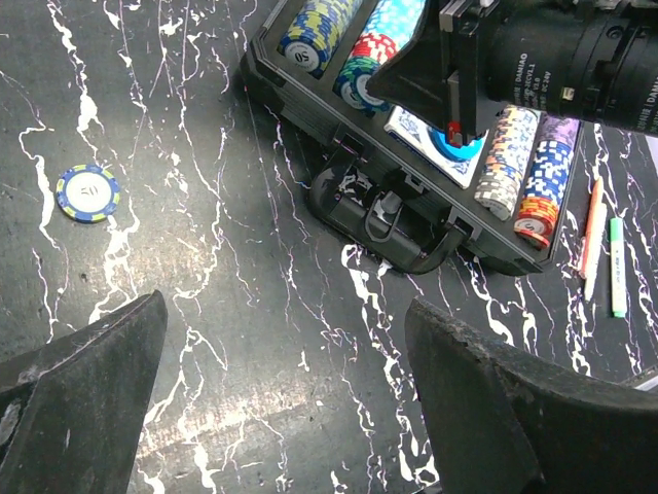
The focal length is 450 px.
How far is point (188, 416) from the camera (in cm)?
30.7
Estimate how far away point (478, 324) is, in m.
0.429
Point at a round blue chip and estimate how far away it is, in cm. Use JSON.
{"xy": [86, 189], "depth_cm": 30.2}
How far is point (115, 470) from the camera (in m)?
0.108
